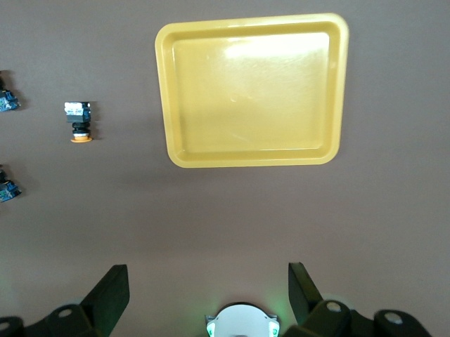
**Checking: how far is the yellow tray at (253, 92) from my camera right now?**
approx. 515 mm

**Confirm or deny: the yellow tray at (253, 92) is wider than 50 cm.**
no

